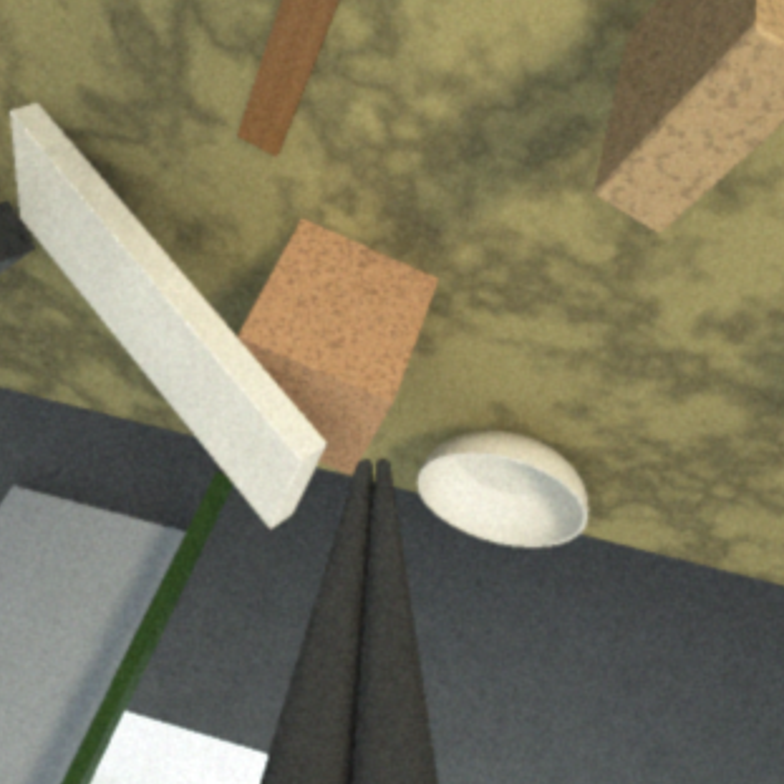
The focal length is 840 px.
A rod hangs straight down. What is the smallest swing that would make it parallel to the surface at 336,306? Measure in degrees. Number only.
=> 0
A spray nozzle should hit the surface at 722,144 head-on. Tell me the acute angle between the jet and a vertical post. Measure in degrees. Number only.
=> 0
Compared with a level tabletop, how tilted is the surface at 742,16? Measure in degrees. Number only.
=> 89
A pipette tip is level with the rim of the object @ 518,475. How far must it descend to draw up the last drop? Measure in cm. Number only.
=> 2.2
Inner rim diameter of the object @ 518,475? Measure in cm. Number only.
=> 8.3
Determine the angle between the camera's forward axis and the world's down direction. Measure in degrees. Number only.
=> 56
